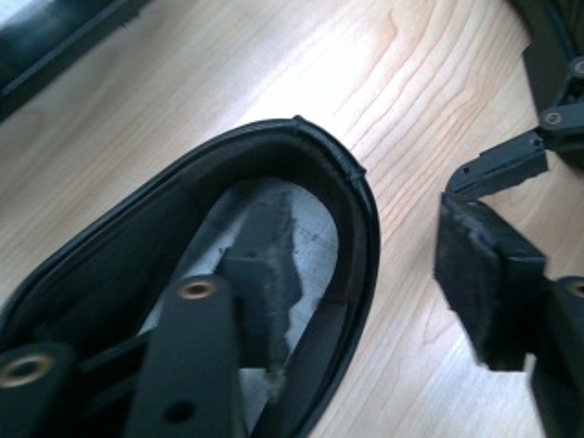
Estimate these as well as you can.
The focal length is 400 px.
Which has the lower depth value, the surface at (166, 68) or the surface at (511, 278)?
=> surface at (511, 278)
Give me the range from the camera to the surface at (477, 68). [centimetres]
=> 24.2
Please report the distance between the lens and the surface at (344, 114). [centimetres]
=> 22.3
